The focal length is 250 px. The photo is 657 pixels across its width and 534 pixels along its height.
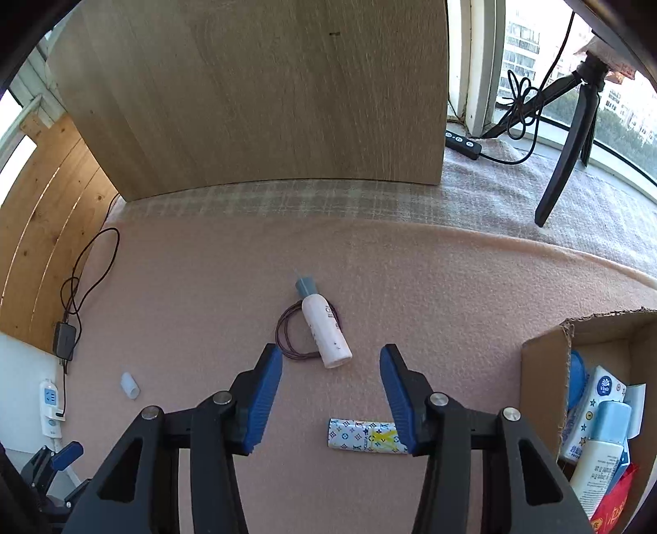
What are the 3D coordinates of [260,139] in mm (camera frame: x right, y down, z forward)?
(-72, -149, 223)

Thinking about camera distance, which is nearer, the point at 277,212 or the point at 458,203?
the point at 458,203

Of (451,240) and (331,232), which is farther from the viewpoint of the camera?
(331,232)

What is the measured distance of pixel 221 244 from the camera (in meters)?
0.251

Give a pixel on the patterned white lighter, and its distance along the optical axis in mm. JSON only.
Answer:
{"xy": [362, 440], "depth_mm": 146}

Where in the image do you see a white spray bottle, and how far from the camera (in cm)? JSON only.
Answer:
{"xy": [325, 329], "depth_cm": 17.2}

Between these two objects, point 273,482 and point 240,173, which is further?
point 240,173

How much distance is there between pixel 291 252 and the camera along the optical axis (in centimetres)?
22.6

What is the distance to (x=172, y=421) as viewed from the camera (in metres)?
0.062

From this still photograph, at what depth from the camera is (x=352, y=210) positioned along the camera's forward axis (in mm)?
230

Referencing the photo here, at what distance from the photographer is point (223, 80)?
0.536ft

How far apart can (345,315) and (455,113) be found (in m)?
0.288

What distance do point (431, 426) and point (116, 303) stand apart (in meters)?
0.397

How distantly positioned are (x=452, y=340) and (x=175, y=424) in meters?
0.175

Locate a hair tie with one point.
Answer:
(284, 337)

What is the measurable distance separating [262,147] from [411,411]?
263 millimetres

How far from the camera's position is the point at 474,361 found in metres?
0.157

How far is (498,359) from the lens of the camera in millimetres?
152

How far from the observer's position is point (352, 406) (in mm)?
167

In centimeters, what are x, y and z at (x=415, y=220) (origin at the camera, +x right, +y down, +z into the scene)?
(7.7, -5.8, 21.2)
